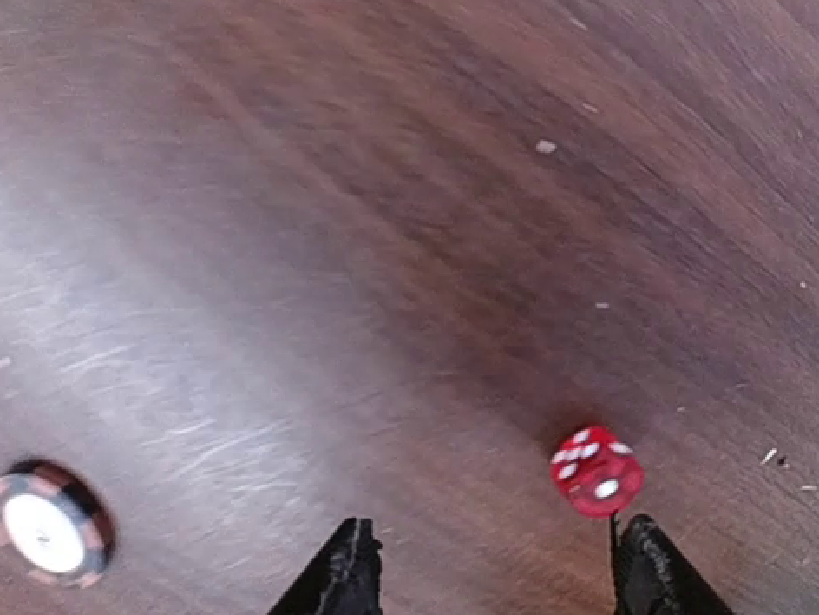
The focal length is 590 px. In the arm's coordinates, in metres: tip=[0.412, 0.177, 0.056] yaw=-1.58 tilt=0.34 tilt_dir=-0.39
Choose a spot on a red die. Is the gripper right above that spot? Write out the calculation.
Red die: at (597, 471)
Going straight down, the gripper lands at: (474, 446)
Gap right in the picture ≈ 0.026 m
Gap up in the picture ≈ -0.003 m
Picture right, in the arm's axes = (cos(yaw), sin(yaw)) = (cos(-1.58), sin(-1.58)) = (-0.009, -1.000)
Picture up, in the arm's axes = (-sin(yaw), cos(yaw)) = (1.000, -0.009)
Move = gap right · picture right + gap up · picture up = 0.026 · (-0.009, -1.000) + (-0.003) · (1.000, -0.009) = (-0.003, -0.026) m
Goal = tip + move = (0.412, 0.177) + (-0.003, -0.026) = (0.409, 0.151) m
Distance to move = √((-0.003)² + (-0.026)²) = 0.026 m
Lined up (within 0.02 m)? 0.026 ≥ 0.02, so no
